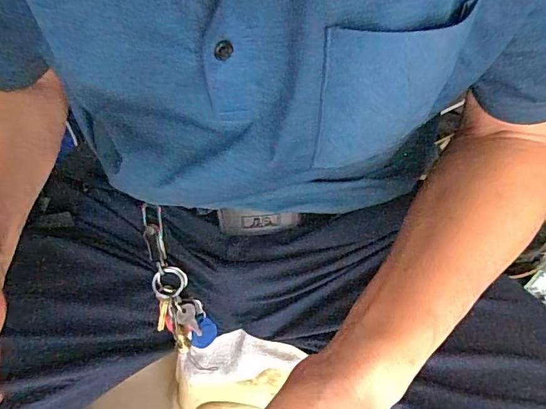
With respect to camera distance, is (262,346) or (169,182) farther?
(262,346)

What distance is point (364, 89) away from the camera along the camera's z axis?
9.17 inches

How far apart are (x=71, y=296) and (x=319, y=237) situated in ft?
0.755

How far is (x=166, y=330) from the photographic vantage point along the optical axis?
445 mm

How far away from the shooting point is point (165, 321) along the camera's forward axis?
445 mm

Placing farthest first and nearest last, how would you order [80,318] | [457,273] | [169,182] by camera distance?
[80,318] > [169,182] > [457,273]

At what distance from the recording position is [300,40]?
0.223 metres

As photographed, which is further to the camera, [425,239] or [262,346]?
[262,346]

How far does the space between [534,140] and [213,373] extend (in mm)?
407

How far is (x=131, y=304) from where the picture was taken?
1.405ft

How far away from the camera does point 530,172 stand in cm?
30.5

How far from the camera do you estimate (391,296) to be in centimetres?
27.5

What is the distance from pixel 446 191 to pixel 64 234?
33.3 cm

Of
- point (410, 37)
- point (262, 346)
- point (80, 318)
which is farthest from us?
point (262, 346)

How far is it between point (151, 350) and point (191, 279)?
79 mm

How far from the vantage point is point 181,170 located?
30.0 cm

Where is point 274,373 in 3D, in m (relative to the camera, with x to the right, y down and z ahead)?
(0.002, 0.209, 0.546)

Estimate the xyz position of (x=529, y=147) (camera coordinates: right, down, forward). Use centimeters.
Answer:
(18.0, -4.0, 30.9)

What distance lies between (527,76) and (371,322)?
7.03 inches

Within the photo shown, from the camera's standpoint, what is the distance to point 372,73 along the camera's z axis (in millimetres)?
226

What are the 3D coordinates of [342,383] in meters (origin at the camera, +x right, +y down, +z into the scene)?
(0.036, 0.093, 0.230)

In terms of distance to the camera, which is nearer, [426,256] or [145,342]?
[426,256]

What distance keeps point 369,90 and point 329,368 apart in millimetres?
151
